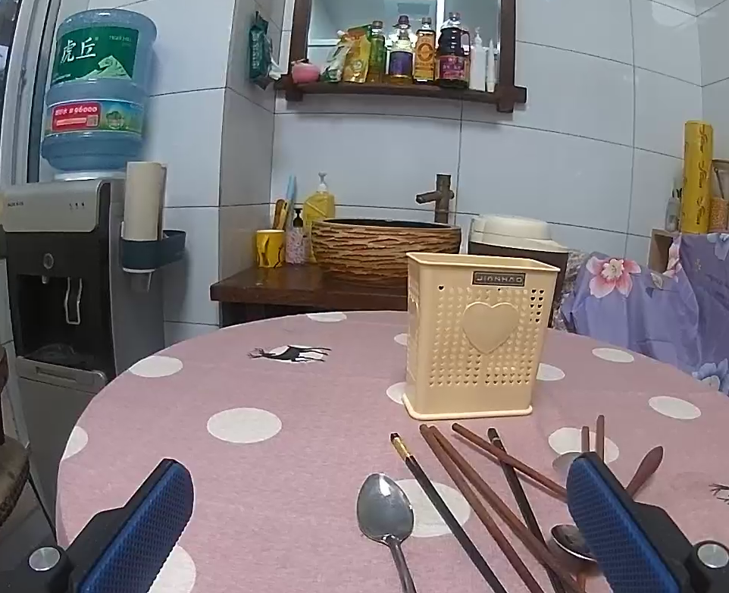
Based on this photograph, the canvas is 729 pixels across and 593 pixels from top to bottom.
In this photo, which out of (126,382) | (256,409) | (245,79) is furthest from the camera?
(245,79)

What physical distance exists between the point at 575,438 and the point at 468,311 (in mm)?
165

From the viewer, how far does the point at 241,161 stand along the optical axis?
1195 mm

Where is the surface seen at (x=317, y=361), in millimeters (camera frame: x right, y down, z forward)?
(-61, 83, 592)

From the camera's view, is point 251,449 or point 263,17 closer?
point 251,449

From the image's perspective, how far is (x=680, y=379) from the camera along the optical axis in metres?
0.55

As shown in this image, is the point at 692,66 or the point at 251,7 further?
the point at 692,66

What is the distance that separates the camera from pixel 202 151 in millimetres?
1060

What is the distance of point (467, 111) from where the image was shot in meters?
1.36

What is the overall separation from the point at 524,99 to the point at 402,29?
0.43 meters

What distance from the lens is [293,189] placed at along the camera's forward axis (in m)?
1.43

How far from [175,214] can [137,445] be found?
863mm

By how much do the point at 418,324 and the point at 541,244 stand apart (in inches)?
24.61

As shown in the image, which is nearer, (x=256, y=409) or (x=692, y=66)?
(x=256, y=409)

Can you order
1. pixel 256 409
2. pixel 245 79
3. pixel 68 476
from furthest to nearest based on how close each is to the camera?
pixel 245 79 > pixel 256 409 > pixel 68 476

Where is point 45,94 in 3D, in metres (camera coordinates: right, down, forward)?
(-0.825, -0.536, 0.911)

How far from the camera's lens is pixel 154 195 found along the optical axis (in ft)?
2.92

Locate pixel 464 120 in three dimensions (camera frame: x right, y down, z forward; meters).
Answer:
(0.310, -0.557, 1.364)

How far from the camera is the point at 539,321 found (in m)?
0.43

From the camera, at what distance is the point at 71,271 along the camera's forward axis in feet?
2.81

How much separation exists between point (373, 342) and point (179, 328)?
2.272 ft

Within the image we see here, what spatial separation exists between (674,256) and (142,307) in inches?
57.20

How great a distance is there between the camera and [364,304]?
102.1 centimetres
